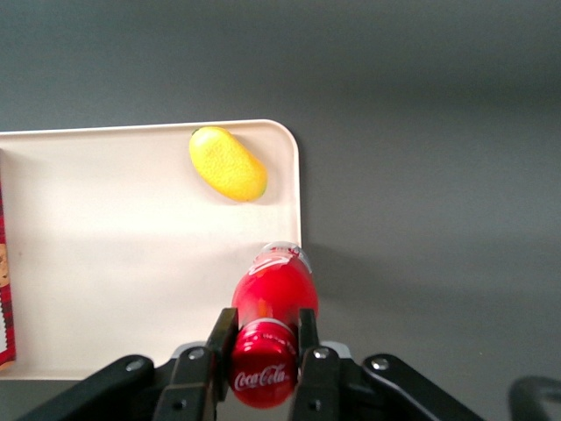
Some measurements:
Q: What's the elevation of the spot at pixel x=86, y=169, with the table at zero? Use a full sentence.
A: Measured up from the table, the spot at pixel x=86, y=169 is at 0.000 m.
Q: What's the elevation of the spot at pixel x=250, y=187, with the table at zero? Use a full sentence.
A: Measured up from the table, the spot at pixel x=250, y=187 is at 0.040 m.
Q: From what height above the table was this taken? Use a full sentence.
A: The lens's height over the table is 0.344 m.
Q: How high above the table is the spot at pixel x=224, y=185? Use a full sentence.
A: The spot at pixel x=224, y=185 is 0.044 m above the table.
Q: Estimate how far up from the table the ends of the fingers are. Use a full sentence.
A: To bring its tips level with the table, the hand must descend 0.194 m.
